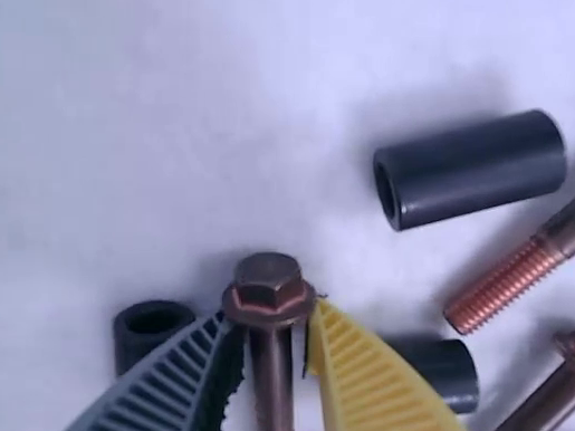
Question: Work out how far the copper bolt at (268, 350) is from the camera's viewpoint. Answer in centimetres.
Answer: 10.9 cm

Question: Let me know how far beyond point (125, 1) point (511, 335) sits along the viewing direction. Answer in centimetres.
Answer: 3.0 cm

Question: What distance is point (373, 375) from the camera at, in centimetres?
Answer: 10.1 cm

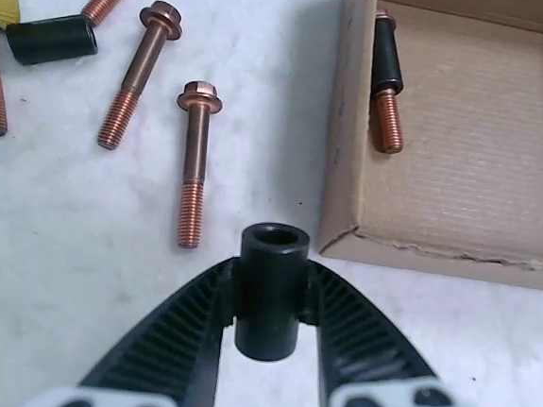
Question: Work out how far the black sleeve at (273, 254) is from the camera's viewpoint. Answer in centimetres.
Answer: 11.4 cm

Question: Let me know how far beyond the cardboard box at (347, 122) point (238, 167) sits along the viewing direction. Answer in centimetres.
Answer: 2.9 cm

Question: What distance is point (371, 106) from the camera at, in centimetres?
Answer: 20.8 cm

